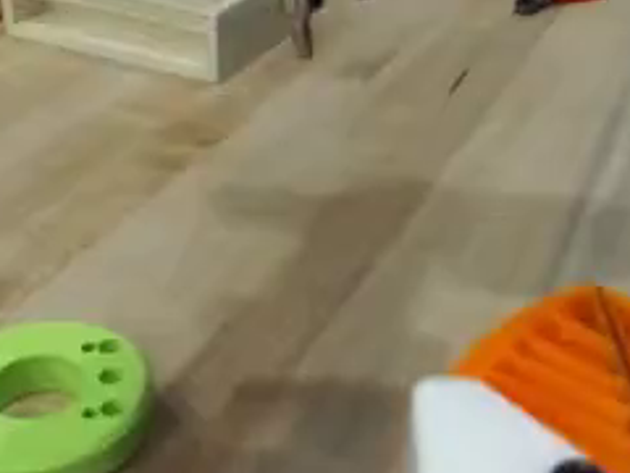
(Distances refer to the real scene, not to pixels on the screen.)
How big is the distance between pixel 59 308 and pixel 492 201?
0.818 ft

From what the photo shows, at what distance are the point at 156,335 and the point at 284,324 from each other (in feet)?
0.19

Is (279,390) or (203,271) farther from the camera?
(203,271)

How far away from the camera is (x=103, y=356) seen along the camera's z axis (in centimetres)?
39.7

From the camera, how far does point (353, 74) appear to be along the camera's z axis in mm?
696

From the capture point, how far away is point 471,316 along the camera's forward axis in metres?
0.46

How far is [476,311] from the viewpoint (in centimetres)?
46.3

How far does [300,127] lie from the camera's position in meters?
0.62

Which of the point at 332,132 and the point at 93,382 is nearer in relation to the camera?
the point at 93,382

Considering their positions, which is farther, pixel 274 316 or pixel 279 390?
pixel 274 316

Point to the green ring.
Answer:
(30,408)

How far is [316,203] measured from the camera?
1.785 feet

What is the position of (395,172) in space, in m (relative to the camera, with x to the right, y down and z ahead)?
(0.049, -0.039, 0.576)

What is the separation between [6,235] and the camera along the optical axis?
50.8 cm

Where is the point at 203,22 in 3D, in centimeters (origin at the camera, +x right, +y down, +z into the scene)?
(-7.6, -14.7, 66.2)

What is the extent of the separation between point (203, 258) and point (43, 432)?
0.15 m

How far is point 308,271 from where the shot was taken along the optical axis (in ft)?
1.60
